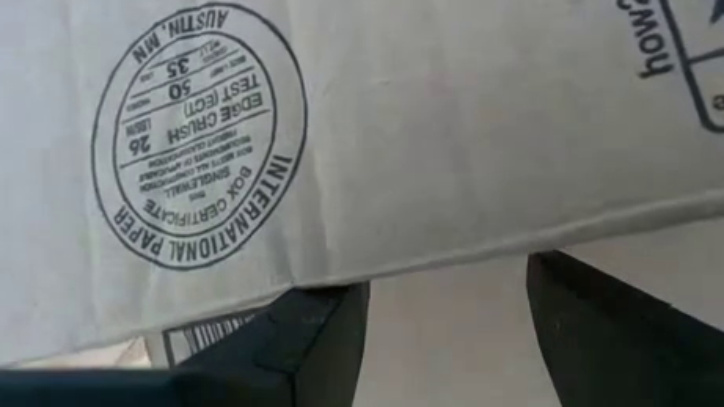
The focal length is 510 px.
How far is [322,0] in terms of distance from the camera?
94mm

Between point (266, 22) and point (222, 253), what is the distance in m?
0.045

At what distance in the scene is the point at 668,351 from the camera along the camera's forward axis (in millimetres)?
60

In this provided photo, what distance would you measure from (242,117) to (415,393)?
0.146 metres

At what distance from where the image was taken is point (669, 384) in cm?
5.8

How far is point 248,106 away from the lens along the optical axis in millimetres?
99

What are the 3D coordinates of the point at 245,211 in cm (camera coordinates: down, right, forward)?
(0.1, -2.2, 9.8)

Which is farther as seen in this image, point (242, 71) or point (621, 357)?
point (242, 71)

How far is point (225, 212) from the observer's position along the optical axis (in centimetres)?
10.0

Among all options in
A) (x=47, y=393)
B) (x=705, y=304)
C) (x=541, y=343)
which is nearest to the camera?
(x=47, y=393)

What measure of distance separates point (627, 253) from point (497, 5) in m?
0.120

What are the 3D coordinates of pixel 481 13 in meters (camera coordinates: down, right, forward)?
(-0.032, 0.020, 0.083)

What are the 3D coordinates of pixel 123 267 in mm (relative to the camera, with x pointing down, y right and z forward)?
(13, -48, 108)

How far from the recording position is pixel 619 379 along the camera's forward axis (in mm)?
69

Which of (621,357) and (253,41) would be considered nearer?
(621,357)

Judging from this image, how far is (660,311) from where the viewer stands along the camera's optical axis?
7.1 centimetres

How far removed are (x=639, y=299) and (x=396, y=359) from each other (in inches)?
5.60

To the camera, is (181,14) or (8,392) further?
(181,14)

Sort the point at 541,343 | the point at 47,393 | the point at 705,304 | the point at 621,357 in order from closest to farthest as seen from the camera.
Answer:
the point at 47,393, the point at 621,357, the point at 541,343, the point at 705,304

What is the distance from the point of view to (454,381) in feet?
0.645

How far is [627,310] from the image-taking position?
0.072 m

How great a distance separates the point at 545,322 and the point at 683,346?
34mm
